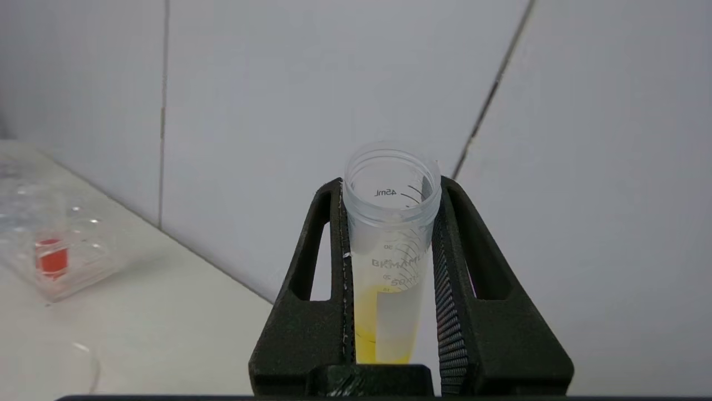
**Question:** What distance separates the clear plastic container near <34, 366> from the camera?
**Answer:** Approx. 356 mm

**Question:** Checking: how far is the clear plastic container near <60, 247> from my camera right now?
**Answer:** Approx. 407 mm

